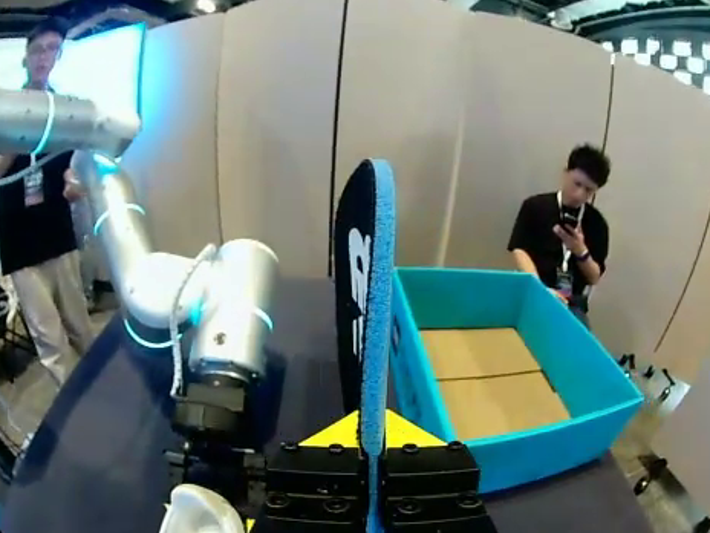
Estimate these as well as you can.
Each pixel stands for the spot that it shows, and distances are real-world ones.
- How far does pixel (369, 152) sit from pixel (323, 513)? Tell me briefly.
- 1.537m
- If you measured straight from pixel (219, 241) to pixel (438, 417) with a ruler, what would you get? Answer in a sentence.
- It comes to 1.931m.
- Camera-to-pixel (369, 152) range? Tell me briefly.
- Maybe 1.473m.
- Estimate depth: pixel (319, 77). Answer in a sentence.
- Pixel (319, 77) sits about 1.297m away.
